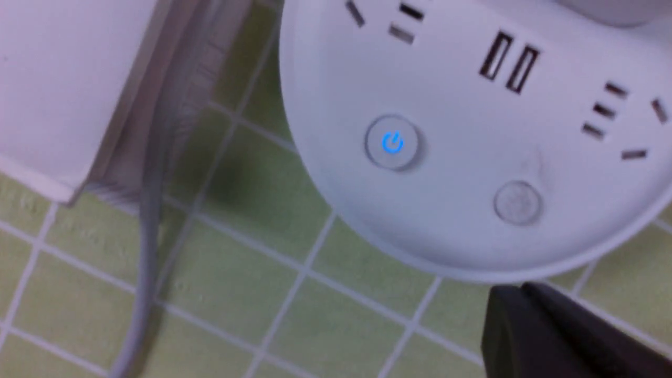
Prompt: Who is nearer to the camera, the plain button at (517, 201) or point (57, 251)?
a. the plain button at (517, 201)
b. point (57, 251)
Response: a. the plain button at (517, 201)

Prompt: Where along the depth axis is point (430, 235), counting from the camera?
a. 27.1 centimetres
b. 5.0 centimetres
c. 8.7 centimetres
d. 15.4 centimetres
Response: d. 15.4 centimetres

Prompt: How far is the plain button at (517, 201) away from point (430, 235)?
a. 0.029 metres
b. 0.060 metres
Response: a. 0.029 metres

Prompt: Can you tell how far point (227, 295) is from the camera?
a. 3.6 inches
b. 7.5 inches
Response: b. 7.5 inches

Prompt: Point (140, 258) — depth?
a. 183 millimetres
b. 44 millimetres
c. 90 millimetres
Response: a. 183 millimetres

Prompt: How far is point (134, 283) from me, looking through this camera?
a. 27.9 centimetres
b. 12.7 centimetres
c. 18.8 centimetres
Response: c. 18.8 centimetres

